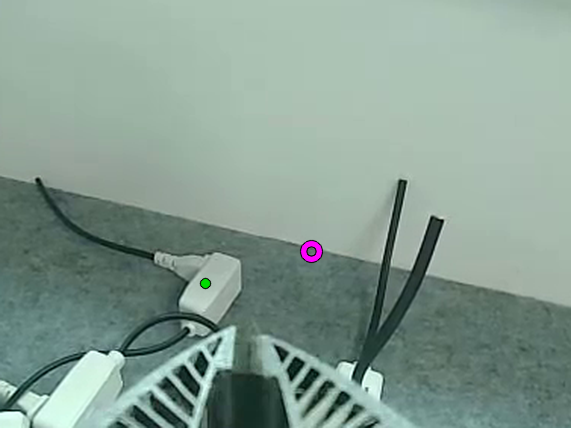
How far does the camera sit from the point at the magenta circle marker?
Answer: Approximately 19.5 inches
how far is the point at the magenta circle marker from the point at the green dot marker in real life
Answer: Approximately 3.8 inches
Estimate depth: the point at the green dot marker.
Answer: Approximately 16.9 inches
